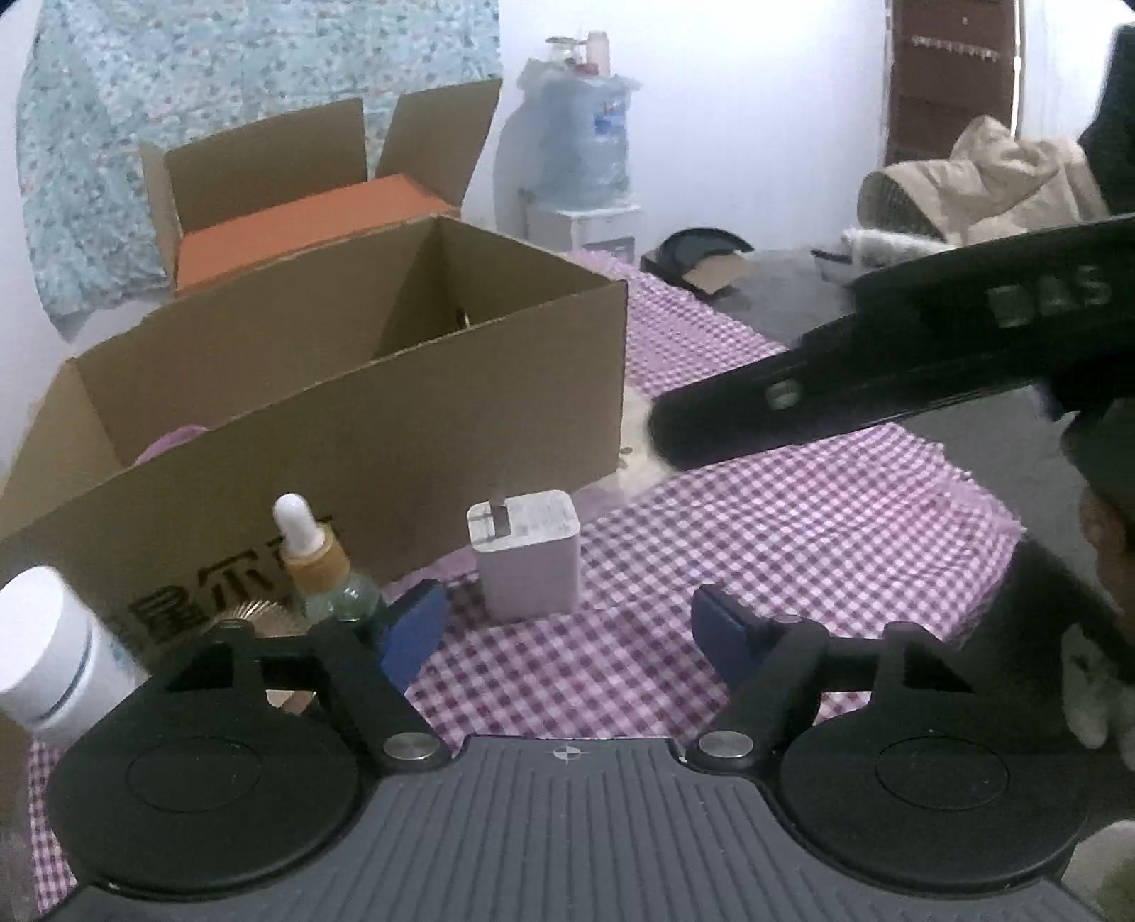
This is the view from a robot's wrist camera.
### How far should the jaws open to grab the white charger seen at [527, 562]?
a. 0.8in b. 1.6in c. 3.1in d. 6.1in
b

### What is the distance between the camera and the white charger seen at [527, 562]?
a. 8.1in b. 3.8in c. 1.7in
a

